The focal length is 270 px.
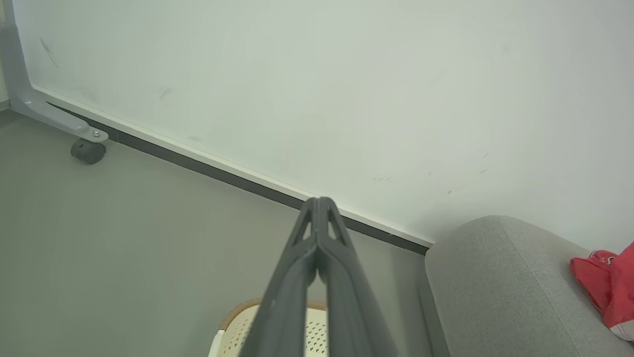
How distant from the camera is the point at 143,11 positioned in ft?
1.67

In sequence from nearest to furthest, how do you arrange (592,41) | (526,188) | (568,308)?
(568,308), (592,41), (526,188)

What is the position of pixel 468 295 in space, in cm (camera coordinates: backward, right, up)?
(-52.2, 31.6, -24.3)

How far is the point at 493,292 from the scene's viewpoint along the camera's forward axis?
484 mm

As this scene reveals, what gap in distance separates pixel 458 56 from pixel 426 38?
3.04 inches

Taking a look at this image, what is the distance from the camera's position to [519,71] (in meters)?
0.53

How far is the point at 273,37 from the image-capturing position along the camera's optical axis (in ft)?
1.73

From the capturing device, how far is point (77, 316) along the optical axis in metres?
0.38

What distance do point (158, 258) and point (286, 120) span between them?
0.40 m

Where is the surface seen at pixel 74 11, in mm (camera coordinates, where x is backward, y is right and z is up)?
(-507, -481, 335)

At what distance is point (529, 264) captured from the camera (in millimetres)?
479

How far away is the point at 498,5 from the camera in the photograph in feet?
1.55

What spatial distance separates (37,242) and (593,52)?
3.616 feet

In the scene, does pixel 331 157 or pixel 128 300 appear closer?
pixel 128 300

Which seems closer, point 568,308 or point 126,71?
point 568,308

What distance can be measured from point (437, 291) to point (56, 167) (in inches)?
35.56

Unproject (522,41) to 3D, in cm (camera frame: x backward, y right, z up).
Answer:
(-50.1, 39.3, 26.3)

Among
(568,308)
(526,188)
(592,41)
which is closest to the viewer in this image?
(568,308)

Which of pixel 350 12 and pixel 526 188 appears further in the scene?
pixel 526 188

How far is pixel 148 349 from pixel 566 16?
93.6 cm

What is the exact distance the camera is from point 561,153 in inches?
24.59

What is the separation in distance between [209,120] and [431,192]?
1.972 feet

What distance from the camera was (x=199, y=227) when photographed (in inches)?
23.79
